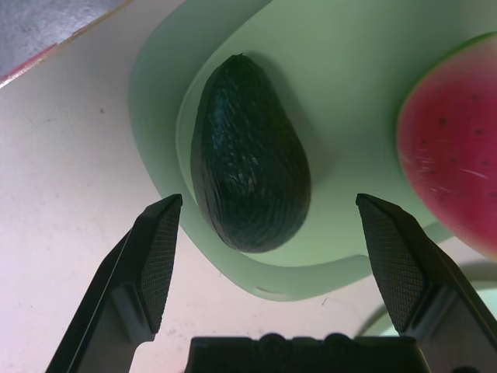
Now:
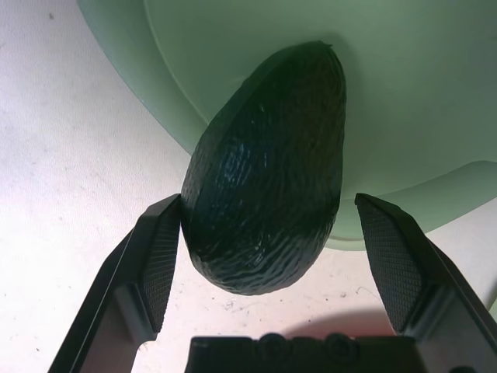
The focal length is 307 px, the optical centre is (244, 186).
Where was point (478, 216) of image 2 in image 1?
[352, 287]
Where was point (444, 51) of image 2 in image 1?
[347, 192]
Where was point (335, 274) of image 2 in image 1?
[257, 315]
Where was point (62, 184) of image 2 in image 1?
[61, 222]
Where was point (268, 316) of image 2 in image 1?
hidden
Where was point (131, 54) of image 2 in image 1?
[153, 148]
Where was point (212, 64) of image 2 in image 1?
hidden
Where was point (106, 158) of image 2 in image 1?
[107, 211]
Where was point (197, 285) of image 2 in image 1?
hidden
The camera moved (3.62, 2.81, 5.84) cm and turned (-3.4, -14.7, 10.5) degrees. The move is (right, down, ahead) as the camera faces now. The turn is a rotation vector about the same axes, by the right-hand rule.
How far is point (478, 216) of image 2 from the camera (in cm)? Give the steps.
Same point in image 1: (352, 287)
Lens distortion: small
With the camera's turn undone = (352, 287) rotated by (3.4, 14.7, -10.5) degrees = (467, 249)
Parallax in y = 249 - 216 = 33 px
Pixels from centre = 249 - 186 = 63 px
Depth = (focal length · move down - pixels from centre · move ahead) / parallax = (307 · 2.81 - 63 · 5.84) / 33 = (862.67 - 367.92) / 33 = 494.75 / 33 = 15.0 cm
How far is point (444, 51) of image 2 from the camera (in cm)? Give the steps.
Same point in image 1: (347, 192)
Lens distortion: small
With the camera's turn undone = (347, 192) rotated by (3.4, 14.7, -10.5) degrees = (443, 144)
Parallax in y = 144 - 51 = 93 px
Pixels from centre = 144 - 186 = -42 px
Depth = (focal length · move down - pixels from centre · move ahead) / parallax = (307 · 2.81 - (-42) · 5.84) / 93 = (862.67 - (-245.28)) / 93 = 1107.95 / 93 = 11.9 cm
